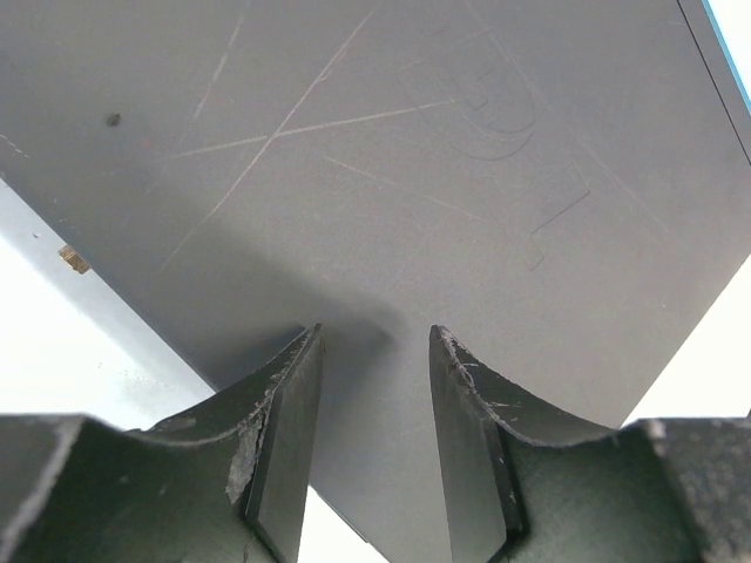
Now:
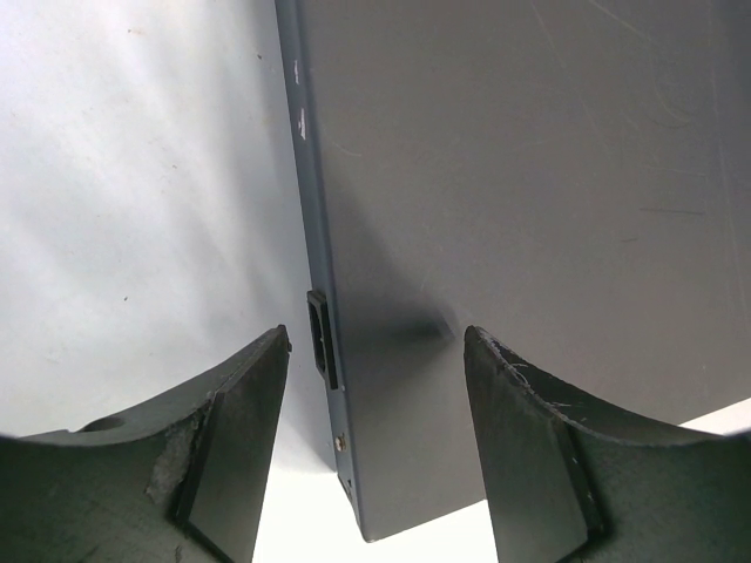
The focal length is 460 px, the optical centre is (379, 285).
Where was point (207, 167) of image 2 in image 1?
out of view
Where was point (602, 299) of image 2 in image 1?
[412, 413]
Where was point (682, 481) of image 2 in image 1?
on the gripper
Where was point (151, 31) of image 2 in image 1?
out of view
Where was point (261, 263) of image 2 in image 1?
hidden
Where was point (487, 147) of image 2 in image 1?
[198, 348]
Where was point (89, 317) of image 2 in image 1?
out of view
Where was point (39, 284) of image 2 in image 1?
out of view
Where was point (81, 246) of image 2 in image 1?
out of view
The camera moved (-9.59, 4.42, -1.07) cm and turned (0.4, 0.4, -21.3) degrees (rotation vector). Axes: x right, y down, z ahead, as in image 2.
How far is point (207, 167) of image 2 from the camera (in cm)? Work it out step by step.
Match in image 1: out of view, so can't triangulate
Estimated depth ≈ 16.0 cm
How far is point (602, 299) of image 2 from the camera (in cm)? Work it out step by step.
Match in image 1: (412, 413)
Lens distortion: small
With the camera's turn undone = (412, 413) rotated by (-0.4, -0.4, 21.3) degrees = (359, 419)
Shift in x = 359 - 602 = -243 px
Pixels from centre = 359 - 379 = -20 px
Depth = (focal length × move right - pixels from centre × move ahead) / shift = (460 × (-9.59) - (-20) × (-1.07)) / (-243) = (-4411.4 - 21.4) / (-243) = -4432.8 / (-243) = 18.2 cm
